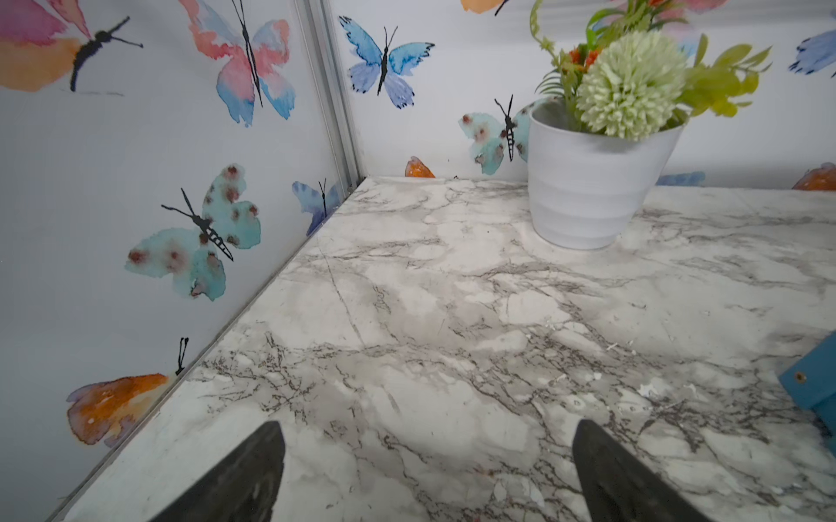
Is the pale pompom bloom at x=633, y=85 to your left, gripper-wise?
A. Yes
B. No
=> B
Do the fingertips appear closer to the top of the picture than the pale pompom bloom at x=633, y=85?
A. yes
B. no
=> B
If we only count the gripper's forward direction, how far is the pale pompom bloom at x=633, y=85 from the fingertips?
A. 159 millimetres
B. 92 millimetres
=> A
